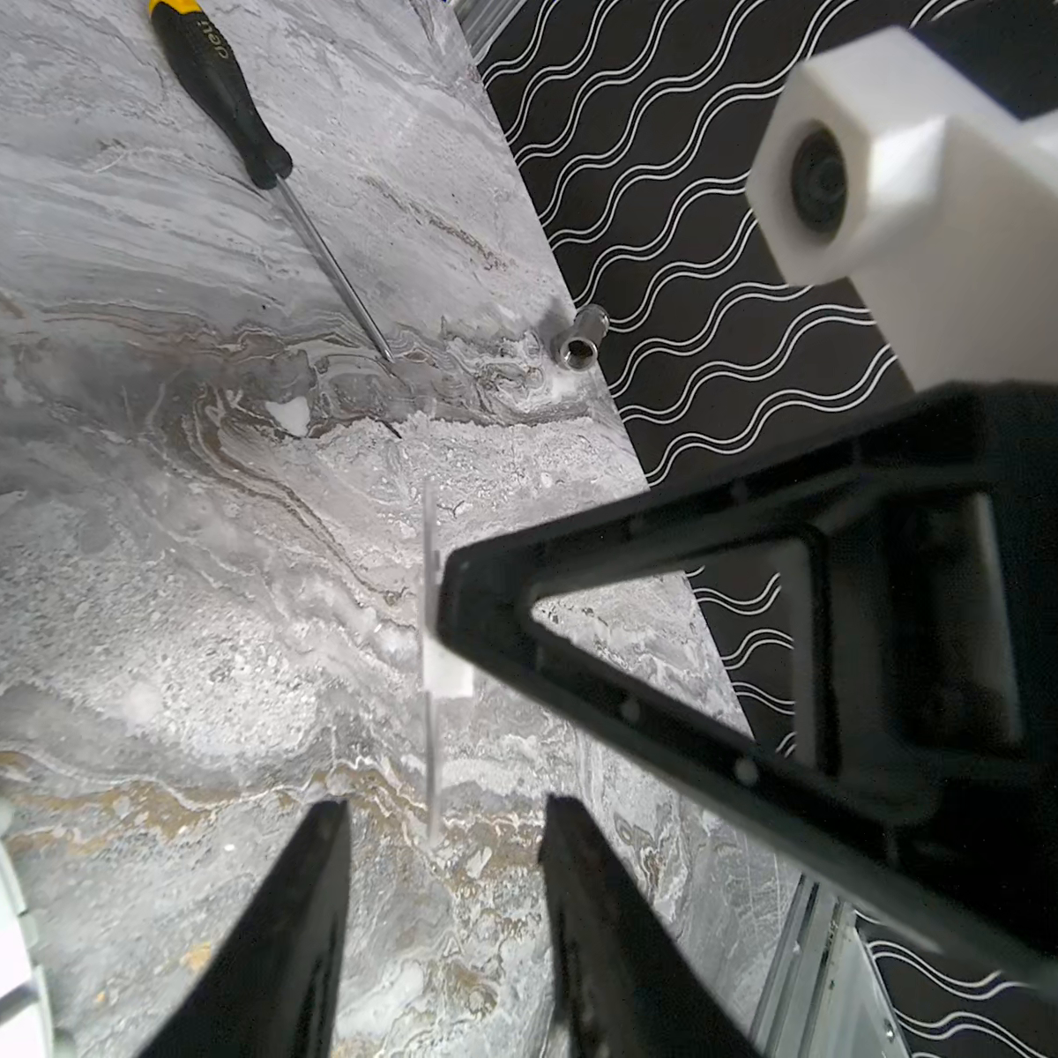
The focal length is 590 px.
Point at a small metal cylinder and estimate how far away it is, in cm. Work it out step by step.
Pixel: (579, 339)
Edges: (561, 364), (606, 313)
Span in the image = √((606 - 561)² + (364 - 313)²) = 68 px
Actual span ≈ 4.7 cm
Depth = focal length · actual span / span in the image = 590 · 4.7 / 68 = 40.8 cm
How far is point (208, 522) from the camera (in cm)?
22.5
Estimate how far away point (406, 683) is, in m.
0.262
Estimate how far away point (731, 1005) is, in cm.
35.1
